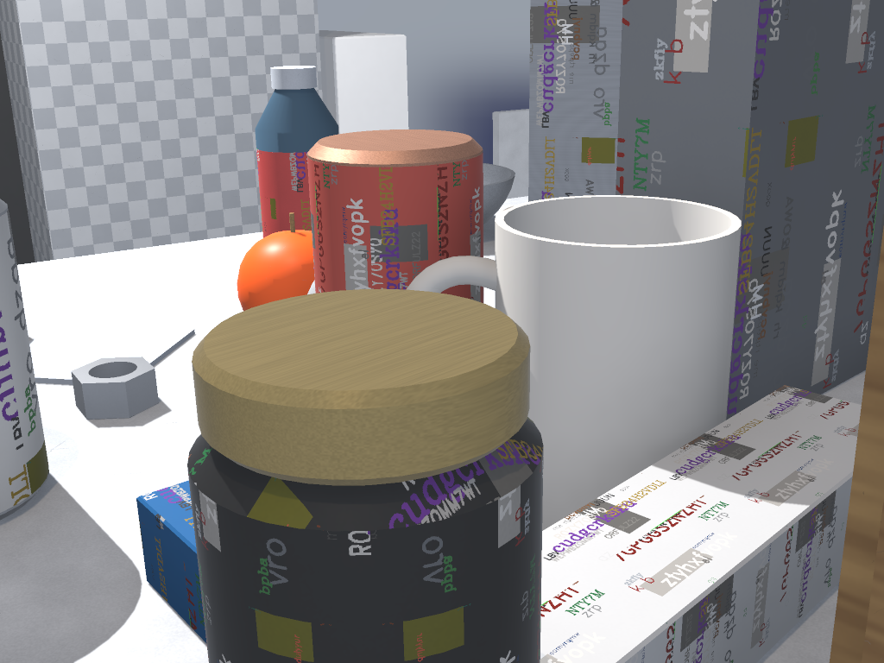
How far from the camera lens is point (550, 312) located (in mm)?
317

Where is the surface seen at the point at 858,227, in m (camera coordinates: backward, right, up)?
(-0.438, 0.181, 0.045)

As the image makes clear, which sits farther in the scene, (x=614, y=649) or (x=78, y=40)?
(x=78, y=40)

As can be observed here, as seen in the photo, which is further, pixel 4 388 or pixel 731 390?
pixel 731 390

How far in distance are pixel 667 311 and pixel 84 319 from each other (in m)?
0.38

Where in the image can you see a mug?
(612, 329)

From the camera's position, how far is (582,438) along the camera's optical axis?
32.5 centimetres

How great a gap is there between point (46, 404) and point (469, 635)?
0.35m

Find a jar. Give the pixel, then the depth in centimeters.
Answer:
(368, 483), 14.6 centimeters

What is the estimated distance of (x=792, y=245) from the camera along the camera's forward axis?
1.316ft

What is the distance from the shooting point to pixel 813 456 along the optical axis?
0.31m

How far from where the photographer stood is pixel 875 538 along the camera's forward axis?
0.661 feet

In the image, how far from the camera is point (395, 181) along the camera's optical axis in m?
0.35

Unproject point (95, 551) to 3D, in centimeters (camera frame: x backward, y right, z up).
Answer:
(-33.5, -11.5, -7.3)

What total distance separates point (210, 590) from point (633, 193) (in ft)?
0.93

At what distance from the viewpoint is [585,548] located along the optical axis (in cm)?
25.9

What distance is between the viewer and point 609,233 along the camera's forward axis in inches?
14.97

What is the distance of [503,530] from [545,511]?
188 millimetres

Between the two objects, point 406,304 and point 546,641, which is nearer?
point 406,304
